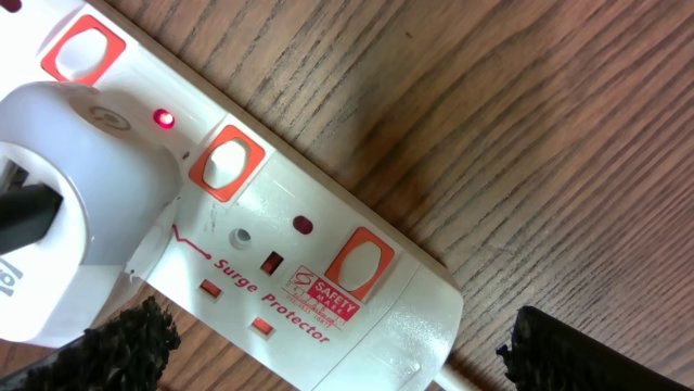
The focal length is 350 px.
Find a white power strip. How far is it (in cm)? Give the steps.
Position in the image: (285, 265)
Endpoints: (148, 281), (267, 129)
Size in pixels = √((267 − 148)² + (281 − 129)²) = 193 px
Physical size ≈ 6.8 cm
Depth = focal length × physical size / size in pixels = 350 × 6.8 / 193 = 12.3 cm
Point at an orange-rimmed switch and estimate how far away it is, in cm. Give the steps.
Position in the image: (362, 261)
Endpoints: (342, 287), (378, 238)
Size in pixels = √((378 − 342)² + (287 − 238)²) = 61 px
Physical size ≈ 2.0 cm
Depth = focal length × physical size / size in pixels = 350 × 2.0 / 61 = 11.5 cm
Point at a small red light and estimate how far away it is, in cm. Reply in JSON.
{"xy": [165, 120], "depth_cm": 11.0}
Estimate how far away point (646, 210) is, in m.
0.130
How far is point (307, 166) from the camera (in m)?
0.124
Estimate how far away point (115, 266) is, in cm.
9.1
